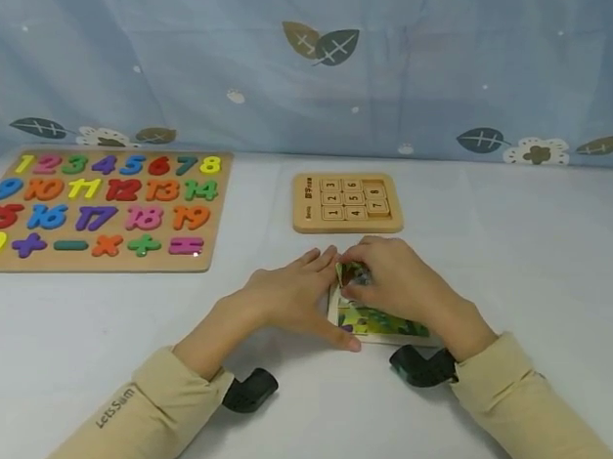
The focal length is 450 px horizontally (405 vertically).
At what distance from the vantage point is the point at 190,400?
1.086ft

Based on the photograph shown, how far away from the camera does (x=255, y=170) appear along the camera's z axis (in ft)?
2.071

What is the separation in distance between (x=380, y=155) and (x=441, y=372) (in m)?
0.371

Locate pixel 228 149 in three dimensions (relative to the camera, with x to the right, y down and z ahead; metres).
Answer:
(-0.113, -0.129, 0.654)

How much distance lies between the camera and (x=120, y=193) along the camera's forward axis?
0.587m

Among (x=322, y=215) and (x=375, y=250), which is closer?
(x=375, y=250)

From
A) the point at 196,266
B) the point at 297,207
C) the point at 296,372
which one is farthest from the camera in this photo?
the point at 297,207

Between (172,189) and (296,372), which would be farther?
(172,189)

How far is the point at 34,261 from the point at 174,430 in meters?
0.297

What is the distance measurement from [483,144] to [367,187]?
0.193 meters

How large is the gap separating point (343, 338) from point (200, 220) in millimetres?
241

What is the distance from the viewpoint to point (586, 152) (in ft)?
2.044

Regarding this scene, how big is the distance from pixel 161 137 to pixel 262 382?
41.5cm

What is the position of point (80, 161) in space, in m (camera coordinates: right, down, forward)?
(-0.314, -0.106, 0.637)

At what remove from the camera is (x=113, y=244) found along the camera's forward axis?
1.716 ft

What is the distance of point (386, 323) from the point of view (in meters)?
0.451

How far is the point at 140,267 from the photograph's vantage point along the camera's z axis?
50.7cm

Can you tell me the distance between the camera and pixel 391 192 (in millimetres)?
591

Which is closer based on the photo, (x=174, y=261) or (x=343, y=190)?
(x=174, y=261)

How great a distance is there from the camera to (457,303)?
384 mm

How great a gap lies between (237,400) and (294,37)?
424mm

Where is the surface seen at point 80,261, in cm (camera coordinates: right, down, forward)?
(-24.8, 3.8, 51.0)

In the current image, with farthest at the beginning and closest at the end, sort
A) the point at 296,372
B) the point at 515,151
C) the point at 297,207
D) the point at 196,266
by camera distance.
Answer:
the point at 515,151 > the point at 297,207 > the point at 196,266 > the point at 296,372
